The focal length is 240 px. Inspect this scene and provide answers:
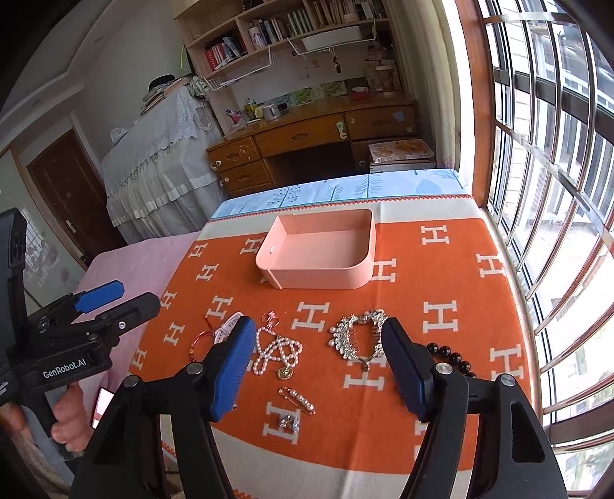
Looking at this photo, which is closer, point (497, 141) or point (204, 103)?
point (497, 141)

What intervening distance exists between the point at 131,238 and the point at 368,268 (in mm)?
2489

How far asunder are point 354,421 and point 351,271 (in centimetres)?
18.3

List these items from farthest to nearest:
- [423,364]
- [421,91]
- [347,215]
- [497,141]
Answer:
[421,91] → [497,141] → [347,215] → [423,364]

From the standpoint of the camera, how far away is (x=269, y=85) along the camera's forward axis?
127.2 cm

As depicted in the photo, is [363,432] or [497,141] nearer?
[363,432]

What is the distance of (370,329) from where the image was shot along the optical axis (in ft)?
0.914

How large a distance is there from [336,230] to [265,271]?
0.498 feet

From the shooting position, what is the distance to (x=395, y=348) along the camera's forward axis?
0.089 metres

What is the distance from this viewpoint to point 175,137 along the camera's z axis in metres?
1.139

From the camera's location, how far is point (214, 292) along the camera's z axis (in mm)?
409

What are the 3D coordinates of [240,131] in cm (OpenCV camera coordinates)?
(-46.9, -80.7, 121.5)

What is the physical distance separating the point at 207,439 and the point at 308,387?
0.744 ft

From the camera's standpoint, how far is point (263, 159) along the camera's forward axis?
1.194 meters

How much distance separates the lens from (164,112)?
3.583 feet

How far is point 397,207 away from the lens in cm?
41.7

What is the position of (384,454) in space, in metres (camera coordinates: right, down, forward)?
(0.069, 0.193, 0.173)
